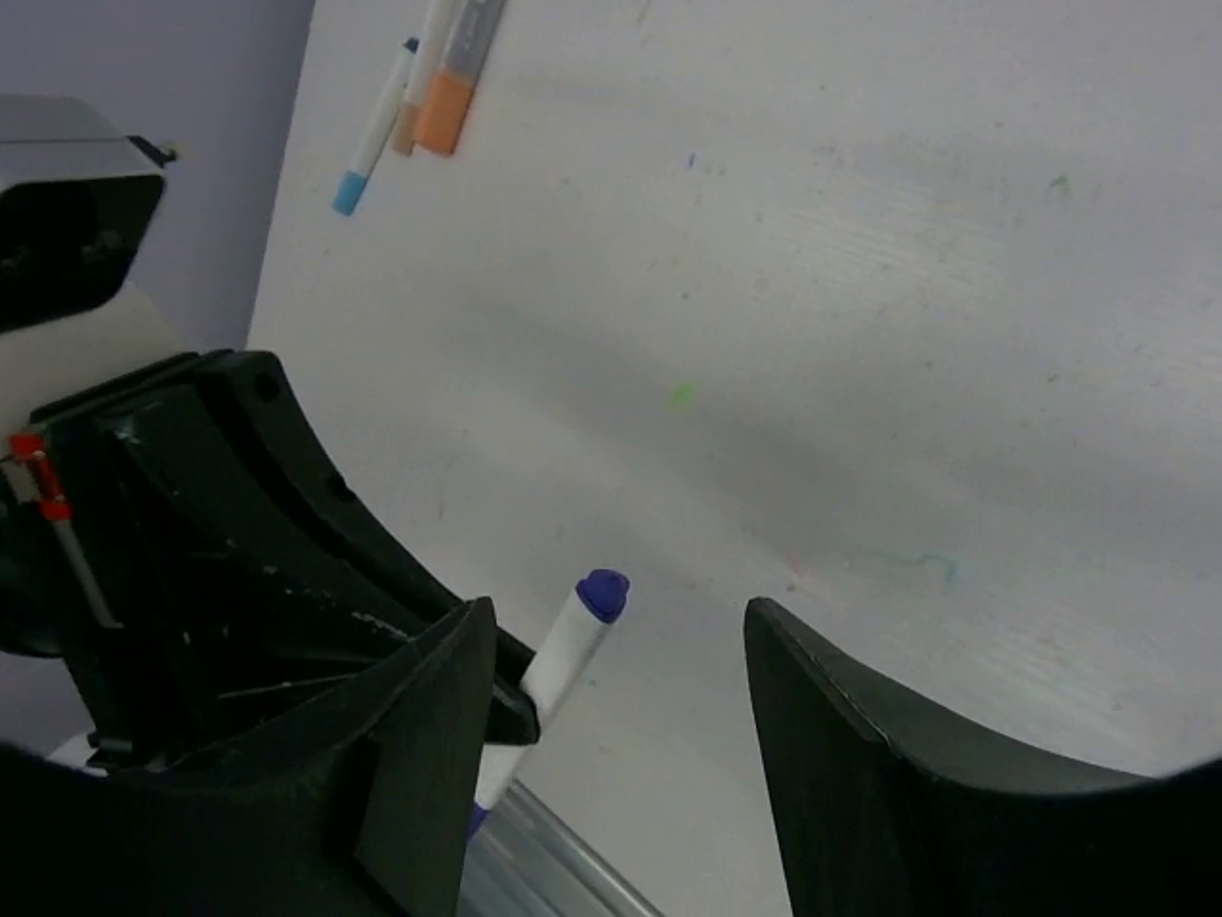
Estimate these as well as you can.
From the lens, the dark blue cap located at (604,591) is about 17.7cm away.
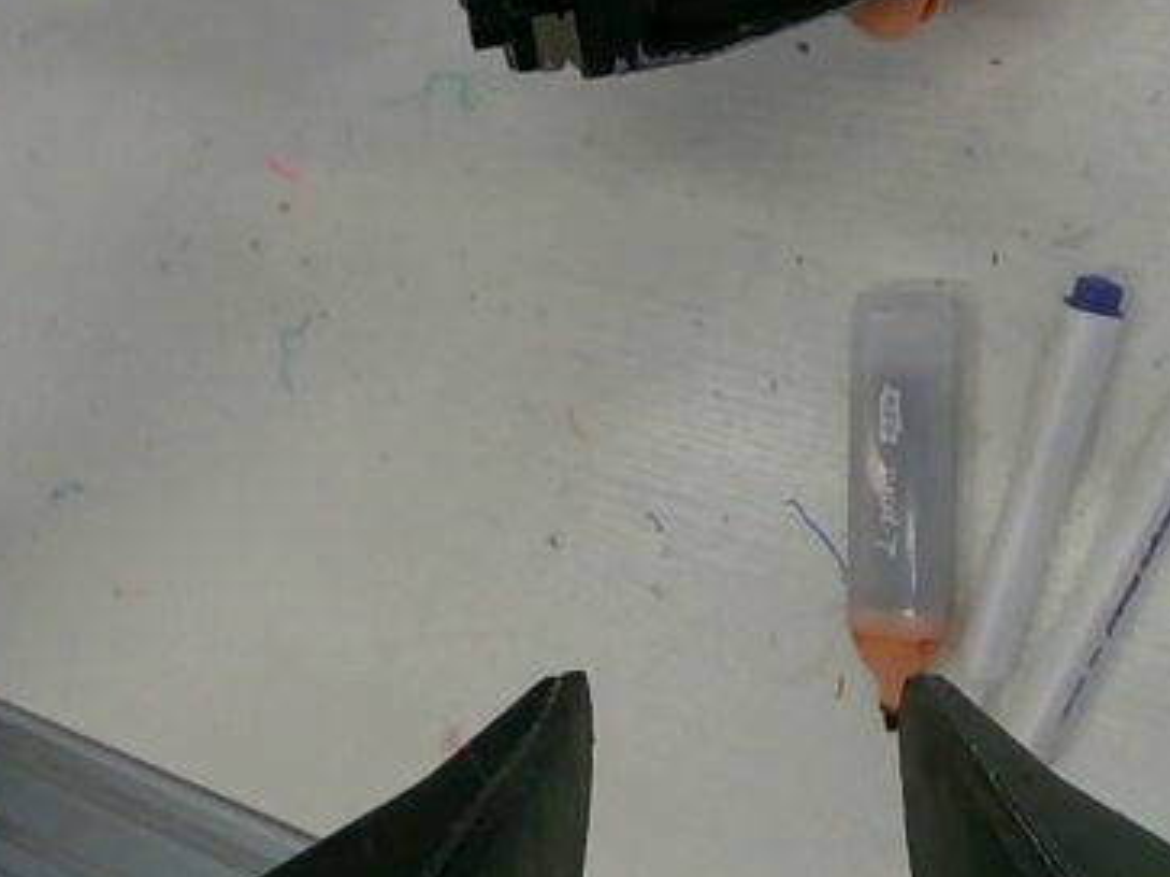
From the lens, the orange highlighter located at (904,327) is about 28.1cm away.
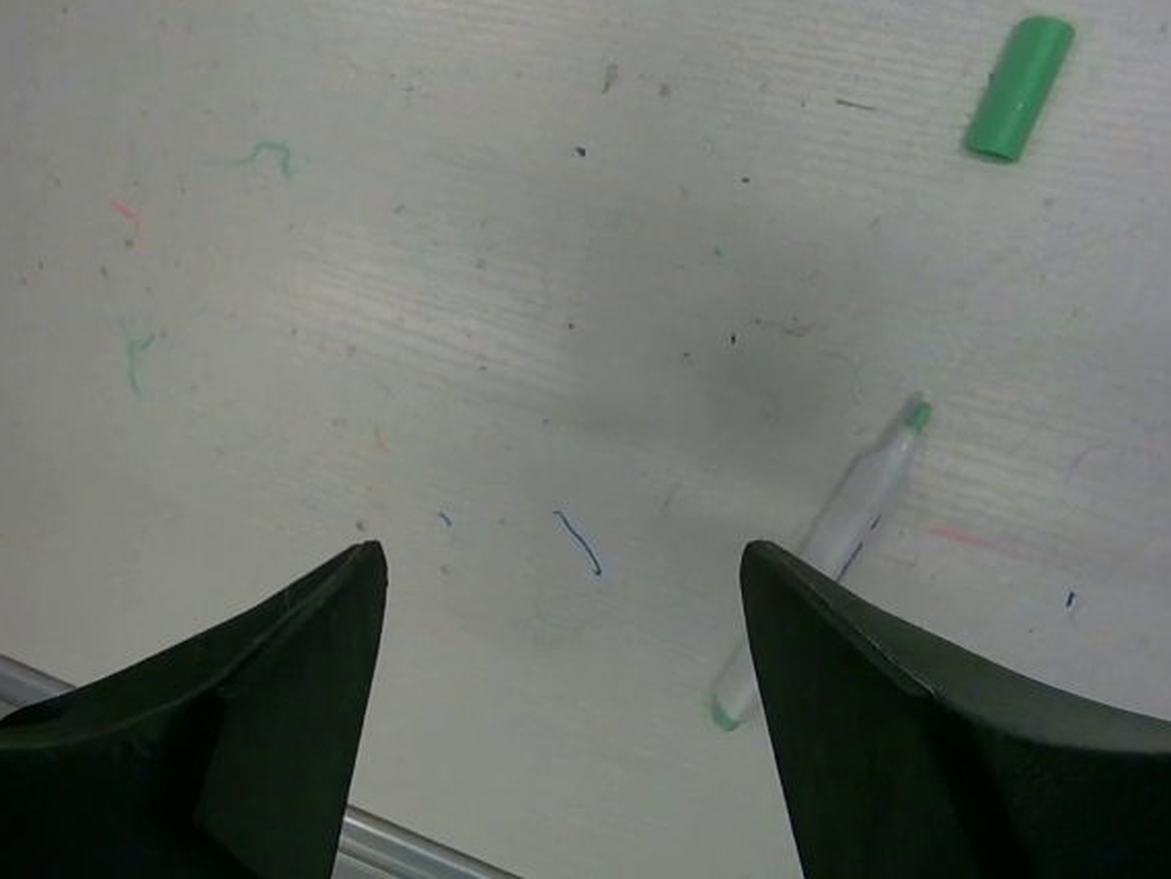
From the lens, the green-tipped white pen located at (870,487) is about 22.1cm away.
